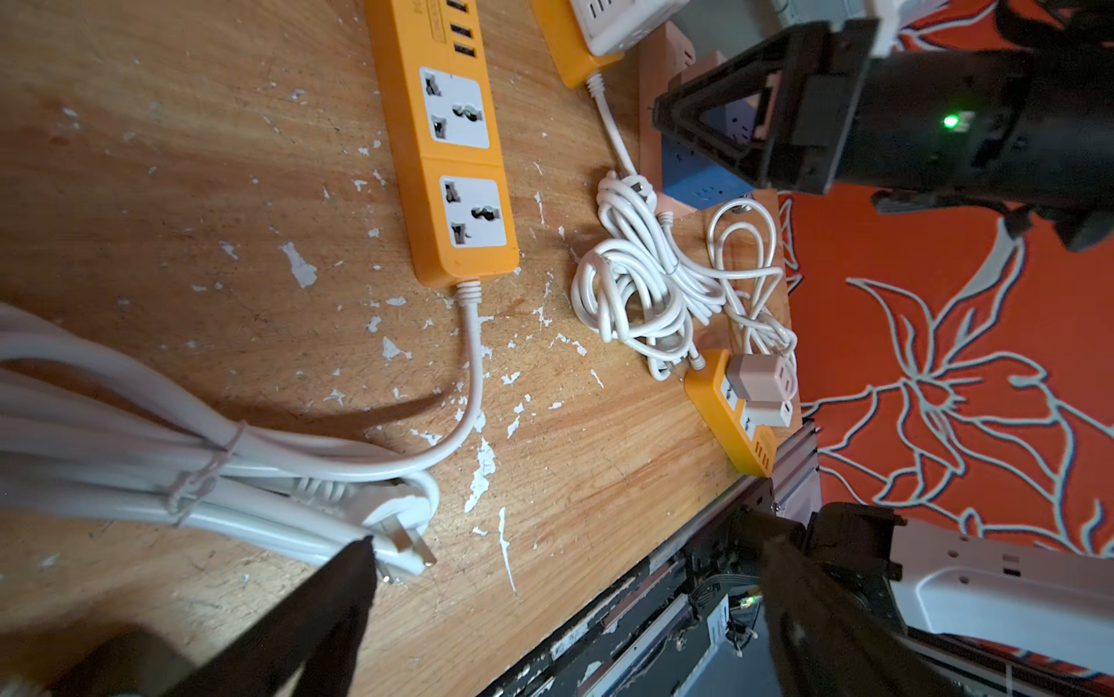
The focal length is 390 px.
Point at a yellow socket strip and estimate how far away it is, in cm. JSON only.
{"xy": [427, 42], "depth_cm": 18.8}
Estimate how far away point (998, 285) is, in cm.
46.5
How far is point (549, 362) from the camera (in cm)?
26.6
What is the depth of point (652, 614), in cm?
33.0
